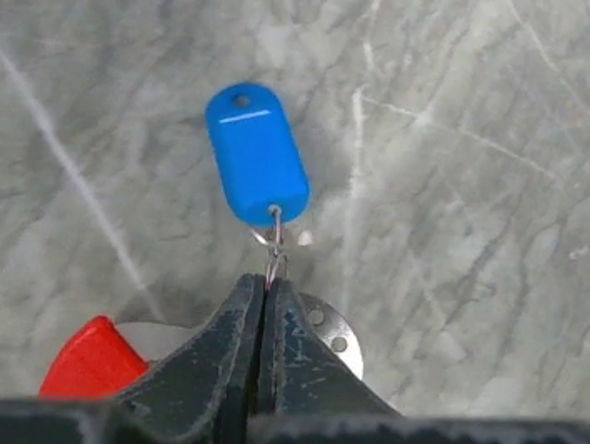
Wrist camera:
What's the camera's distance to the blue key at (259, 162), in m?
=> 0.171
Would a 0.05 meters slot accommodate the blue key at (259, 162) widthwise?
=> Yes.
